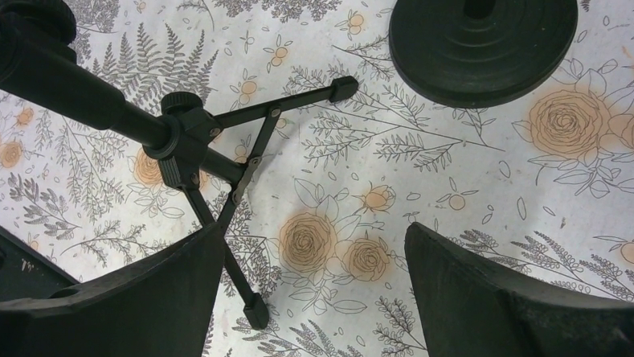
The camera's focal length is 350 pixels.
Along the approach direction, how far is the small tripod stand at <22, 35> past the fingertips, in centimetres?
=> 2.0 centimetres
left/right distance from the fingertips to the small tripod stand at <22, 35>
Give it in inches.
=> 3.4 inches to the left
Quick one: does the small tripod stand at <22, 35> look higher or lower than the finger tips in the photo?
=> higher
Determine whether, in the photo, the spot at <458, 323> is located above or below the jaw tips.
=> below
